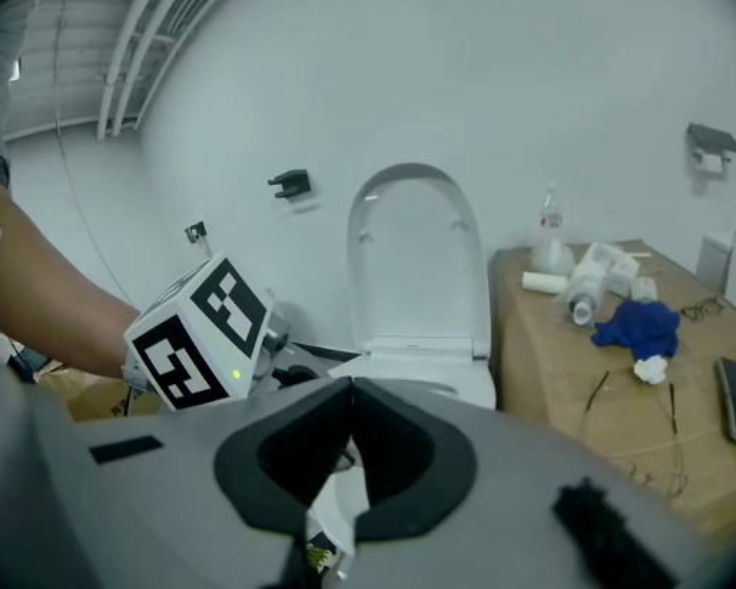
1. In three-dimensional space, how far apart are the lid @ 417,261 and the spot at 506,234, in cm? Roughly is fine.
Approximately 38 centimeters.
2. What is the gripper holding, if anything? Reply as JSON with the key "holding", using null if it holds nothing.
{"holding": null}
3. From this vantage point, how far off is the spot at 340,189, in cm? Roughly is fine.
Roughly 83 centimeters.
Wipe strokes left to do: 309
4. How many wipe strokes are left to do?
309 strokes
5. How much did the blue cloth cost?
Can't tell from the photo
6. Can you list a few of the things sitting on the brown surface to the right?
A clear bottle, a blue cloth, glasses and crumpled white paper
